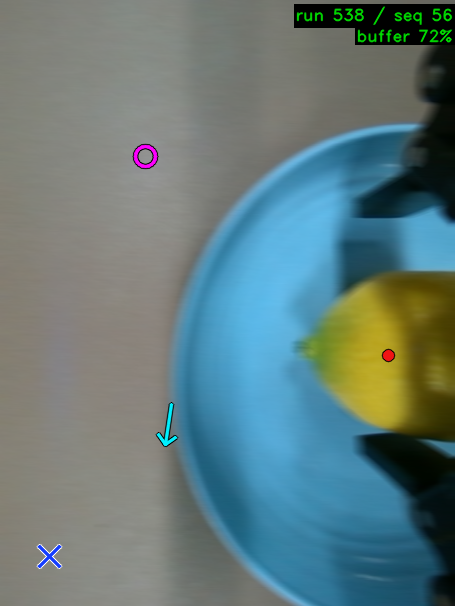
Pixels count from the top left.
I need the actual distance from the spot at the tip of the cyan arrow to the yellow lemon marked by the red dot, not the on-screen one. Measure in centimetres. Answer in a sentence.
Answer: The distance separating the spot at the tip of the cyan arrow and the yellow lemon marked by the red dot is roughly 9.7 centimetres.
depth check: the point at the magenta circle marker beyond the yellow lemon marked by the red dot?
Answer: yes
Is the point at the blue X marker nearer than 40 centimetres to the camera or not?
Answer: yes
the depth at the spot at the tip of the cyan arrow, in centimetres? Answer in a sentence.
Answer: Measured from the camera, the spot at the tip of the cyan arrow is 15.3 centimetres away.
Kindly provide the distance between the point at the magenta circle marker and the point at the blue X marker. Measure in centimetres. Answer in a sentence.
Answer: The distance of the point at the magenta circle marker from the point at the blue X marker is about 16.8 centimetres.
